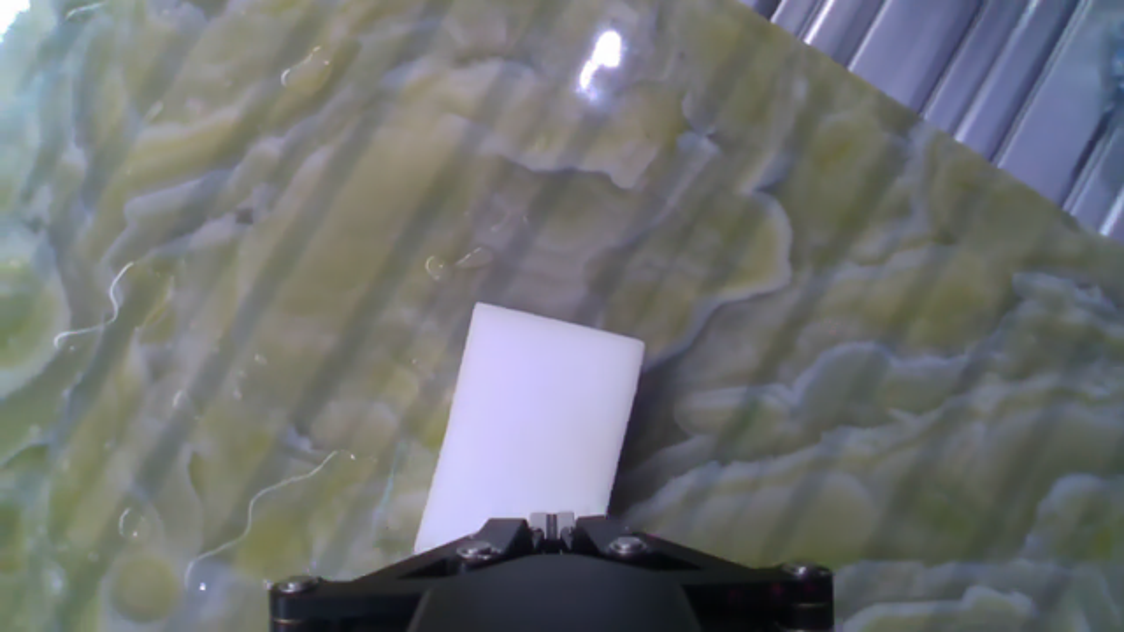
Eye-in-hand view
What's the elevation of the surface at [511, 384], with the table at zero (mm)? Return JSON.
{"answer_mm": 26}
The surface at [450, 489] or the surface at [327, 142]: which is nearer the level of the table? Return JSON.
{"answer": "surface at [327, 142]"}
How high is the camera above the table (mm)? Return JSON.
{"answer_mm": 322}
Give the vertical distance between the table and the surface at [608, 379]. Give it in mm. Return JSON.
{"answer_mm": 28}
